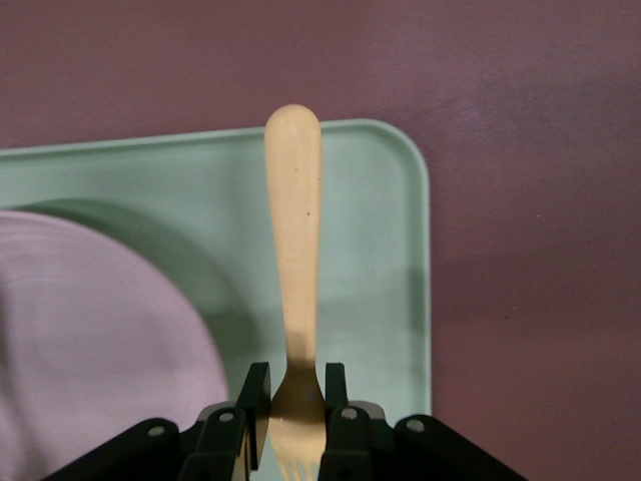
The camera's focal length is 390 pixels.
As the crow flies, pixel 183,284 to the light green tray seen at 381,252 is 0.11 meters.
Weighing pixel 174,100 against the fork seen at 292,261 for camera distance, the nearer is the fork seen at 292,261.
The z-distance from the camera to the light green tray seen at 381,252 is 0.22 meters.
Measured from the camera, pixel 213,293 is 0.22 meters away.
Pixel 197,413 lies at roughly 0.24 meters from the camera.
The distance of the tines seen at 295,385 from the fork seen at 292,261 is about 0.05 meters.
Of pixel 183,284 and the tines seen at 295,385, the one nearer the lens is the tines seen at 295,385.
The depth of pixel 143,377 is 0.23 meters.
